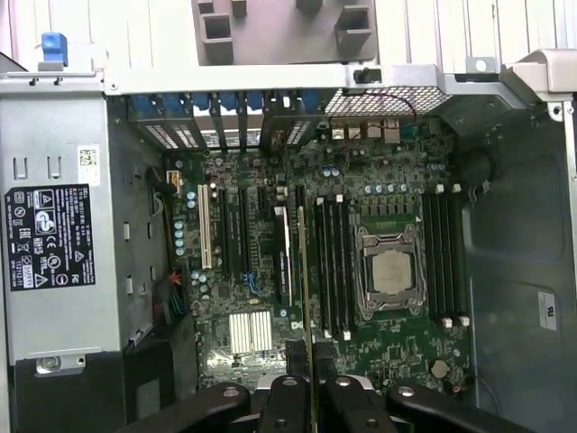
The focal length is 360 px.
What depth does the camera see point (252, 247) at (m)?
About 0.380 m from the camera.
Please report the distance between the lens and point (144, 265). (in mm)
292 mm from the camera.
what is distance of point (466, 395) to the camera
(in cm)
That's 40.4 cm.
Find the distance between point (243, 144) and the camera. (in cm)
About 36.7 cm from the camera.
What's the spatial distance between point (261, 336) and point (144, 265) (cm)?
14.7 cm or so.
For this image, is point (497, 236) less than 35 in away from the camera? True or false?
True.
